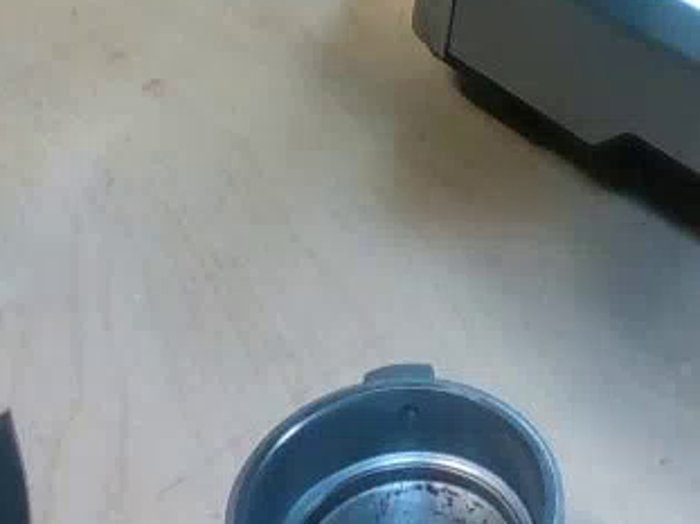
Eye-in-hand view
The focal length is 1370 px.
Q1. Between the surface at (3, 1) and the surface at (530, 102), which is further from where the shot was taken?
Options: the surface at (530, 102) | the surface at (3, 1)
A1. the surface at (3, 1)

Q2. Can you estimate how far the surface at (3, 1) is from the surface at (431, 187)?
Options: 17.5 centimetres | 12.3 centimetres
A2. 17.5 centimetres

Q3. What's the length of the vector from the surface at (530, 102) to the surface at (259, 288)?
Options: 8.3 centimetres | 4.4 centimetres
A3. 8.3 centimetres

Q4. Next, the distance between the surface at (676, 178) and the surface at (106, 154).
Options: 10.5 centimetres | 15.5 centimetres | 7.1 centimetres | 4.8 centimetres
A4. 15.5 centimetres

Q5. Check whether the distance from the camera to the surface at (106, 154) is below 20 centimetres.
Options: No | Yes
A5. No

